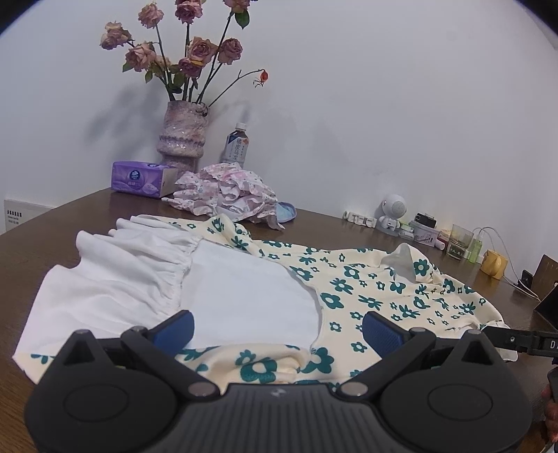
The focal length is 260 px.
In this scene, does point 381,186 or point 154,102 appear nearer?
point 154,102

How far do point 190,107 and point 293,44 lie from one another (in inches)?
15.50

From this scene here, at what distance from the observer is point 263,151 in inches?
29.18

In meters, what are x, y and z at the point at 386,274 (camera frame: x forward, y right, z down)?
(0.378, 0.168, 0.036)

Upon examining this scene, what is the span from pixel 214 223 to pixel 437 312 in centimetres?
35.0

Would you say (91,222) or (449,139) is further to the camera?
(449,139)

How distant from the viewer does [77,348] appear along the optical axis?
0.07 m

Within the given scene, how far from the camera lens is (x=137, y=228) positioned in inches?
11.66

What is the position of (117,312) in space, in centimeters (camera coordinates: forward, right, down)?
(17.0, -12.6, 4.8)

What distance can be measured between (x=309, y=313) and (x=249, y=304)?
0.194ft

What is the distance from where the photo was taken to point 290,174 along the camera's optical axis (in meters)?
0.78

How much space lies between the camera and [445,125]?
29.43 inches

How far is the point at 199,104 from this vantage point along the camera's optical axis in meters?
0.57

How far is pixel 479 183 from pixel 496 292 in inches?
23.33

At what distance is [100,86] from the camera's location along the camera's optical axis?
580 millimetres

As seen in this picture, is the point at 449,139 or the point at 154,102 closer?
the point at 154,102

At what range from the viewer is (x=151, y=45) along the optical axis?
398mm
